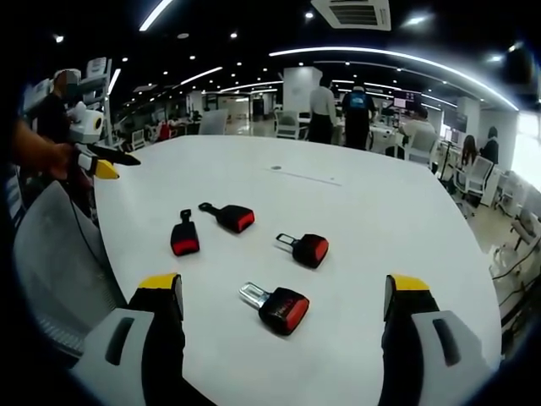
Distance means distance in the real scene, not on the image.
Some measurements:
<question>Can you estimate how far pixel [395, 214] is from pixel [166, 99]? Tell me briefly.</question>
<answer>roughly 716.0 cm</answer>
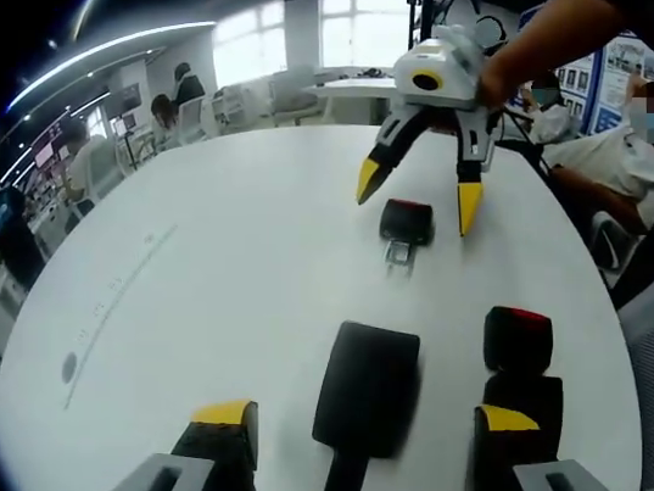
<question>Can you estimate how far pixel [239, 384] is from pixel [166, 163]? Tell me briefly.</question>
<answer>roughly 67.0 cm</answer>
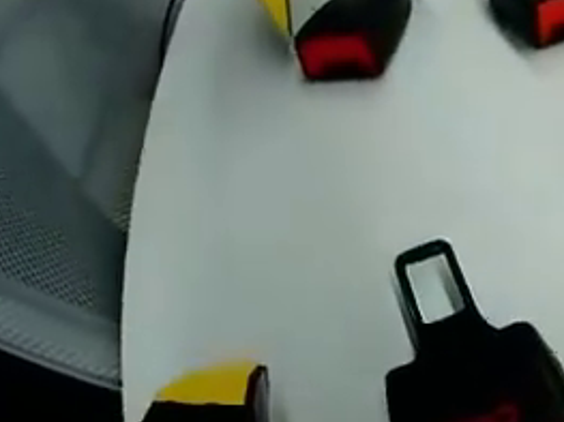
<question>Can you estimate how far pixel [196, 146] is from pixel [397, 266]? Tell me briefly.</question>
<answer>roughly 15.8 cm</answer>
